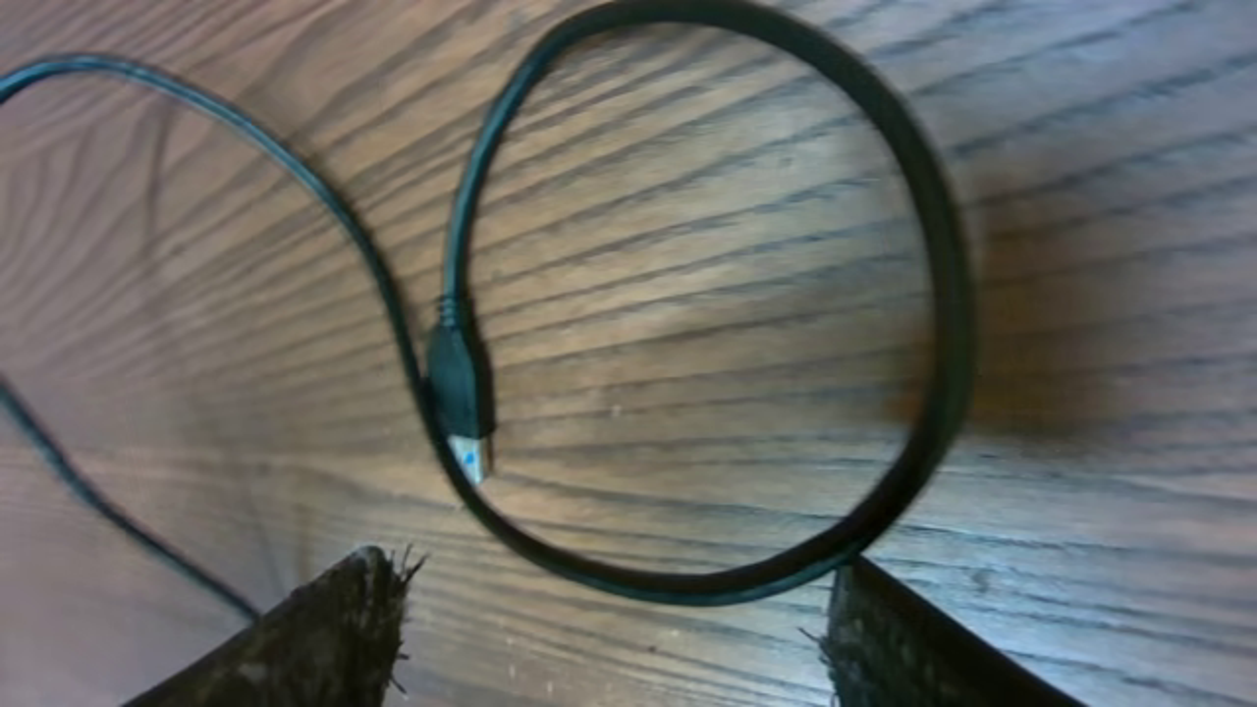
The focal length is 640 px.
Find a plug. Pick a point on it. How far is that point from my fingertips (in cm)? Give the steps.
Where the fingertips would meet: pixel (621, 585), depth ≈ 9.5 cm
Plug: pixel (460, 372), depth ≈ 16.2 cm
Ahead = object depth − fingertip depth = 16.2 − 9.5 = 6.7 cm
Right of the fingertips ≈ -4.1 cm
Down from the fingertips ≈ -2.9 cm
Distance = √(ahead² + right² + down²) = √(6.7² + (-4.1)² + (-2.9)²) = 8.4 cm
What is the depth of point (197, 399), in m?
0.230
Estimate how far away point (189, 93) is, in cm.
19.1
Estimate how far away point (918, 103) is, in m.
0.106
